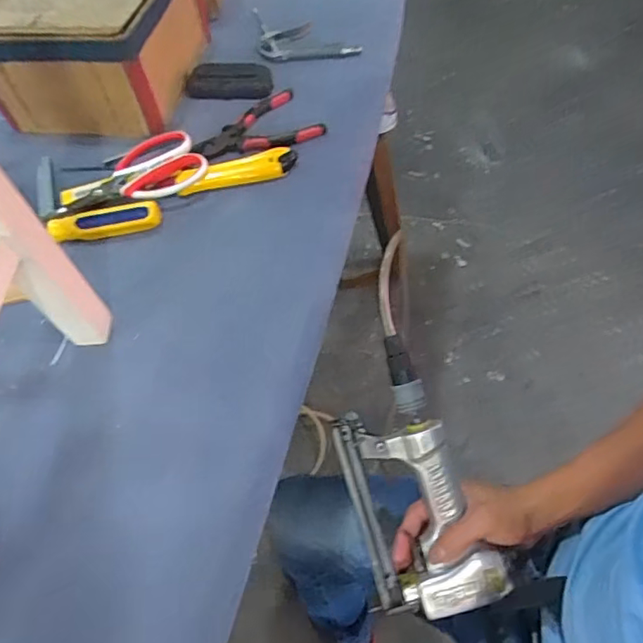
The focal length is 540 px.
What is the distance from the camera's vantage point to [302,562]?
659 mm

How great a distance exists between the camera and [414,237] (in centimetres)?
152.4

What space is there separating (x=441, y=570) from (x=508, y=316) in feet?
3.239

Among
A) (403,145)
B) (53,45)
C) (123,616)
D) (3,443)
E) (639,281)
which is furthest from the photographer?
(403,145)

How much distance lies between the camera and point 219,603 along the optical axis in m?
0.398

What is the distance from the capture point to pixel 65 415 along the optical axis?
0.458m

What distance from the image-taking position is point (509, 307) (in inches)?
54.88

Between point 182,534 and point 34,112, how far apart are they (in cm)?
56.4

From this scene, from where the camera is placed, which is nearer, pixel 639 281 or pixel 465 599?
pixel 465 599

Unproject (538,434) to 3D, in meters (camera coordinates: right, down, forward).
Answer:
(0.496, 0.258, 1.228)

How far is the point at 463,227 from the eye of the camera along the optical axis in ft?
5.085

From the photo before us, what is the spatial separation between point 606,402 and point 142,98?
117.0 centimetres

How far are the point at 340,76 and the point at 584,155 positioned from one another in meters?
1.328

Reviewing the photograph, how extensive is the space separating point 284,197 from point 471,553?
40.6cm

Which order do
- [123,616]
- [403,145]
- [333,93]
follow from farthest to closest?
1. [403,145]
2. [333,93]
3. [123,616]

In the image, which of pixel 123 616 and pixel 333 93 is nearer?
pixel 123 616

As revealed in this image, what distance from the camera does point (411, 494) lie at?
24.55 inches

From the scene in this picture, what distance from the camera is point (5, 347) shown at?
49.6 cm

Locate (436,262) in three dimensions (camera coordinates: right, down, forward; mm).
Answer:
(316, -161, 1474)

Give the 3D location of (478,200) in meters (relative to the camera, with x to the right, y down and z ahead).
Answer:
(0.472, -0.362, 1.612)

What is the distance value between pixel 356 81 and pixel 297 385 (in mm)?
440

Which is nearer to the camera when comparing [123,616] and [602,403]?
[123,616]

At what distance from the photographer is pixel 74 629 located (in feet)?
1.217
